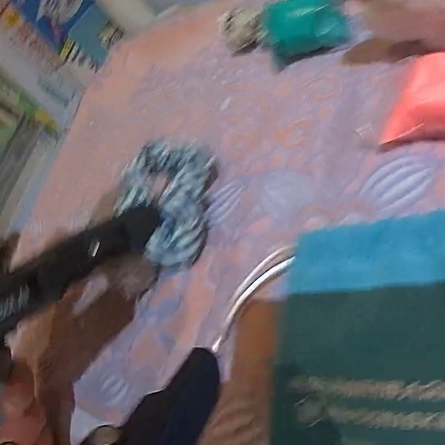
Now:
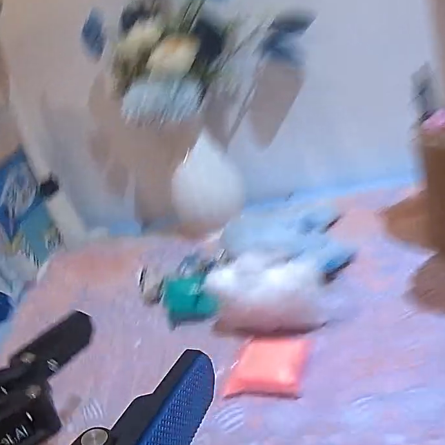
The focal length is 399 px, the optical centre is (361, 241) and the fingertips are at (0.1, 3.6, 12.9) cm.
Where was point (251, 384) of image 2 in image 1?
[439, 115]
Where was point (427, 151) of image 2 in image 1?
out of view
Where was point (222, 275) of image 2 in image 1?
out of view
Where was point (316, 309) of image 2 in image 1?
out of view
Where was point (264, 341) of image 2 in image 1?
out of view
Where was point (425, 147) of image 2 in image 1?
out of view
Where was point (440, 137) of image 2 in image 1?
out of view
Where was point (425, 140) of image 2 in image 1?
out of view
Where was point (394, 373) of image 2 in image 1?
out of view
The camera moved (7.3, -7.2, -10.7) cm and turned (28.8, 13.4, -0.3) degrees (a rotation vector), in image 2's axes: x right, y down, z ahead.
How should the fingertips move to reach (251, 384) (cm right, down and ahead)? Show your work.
Same point in image 1: (439, 115)
Lens distortion: too large to triangulate
Depth by eye ≈ 27.3 cm
Right of the camera ≈ -8.1 cm
Down from the camera ≈ 10.5 cm
Offset = (right, down, depth) − fingertips = (-8.1, 10.5, 27.3) − (0.1, 3.6, 12.9) = (-8.2, 6.9, 14.4) cm
Between the fingers? no
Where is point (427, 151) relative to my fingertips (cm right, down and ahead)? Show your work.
Same point in image 1: out of view, so can't triangulate
Depth by eye ≈ 31.8 cm
Right of the camera ≈ 5.4 cm
Down from the camera ≈ -7.4 cm
Offset = (right, down, depth) − fingertips = (5.4, -7.4, 31.8) − (0.1, 3.6, 12.9) = (5.3, -11.0, 18.9) cm
Between the fingers? no
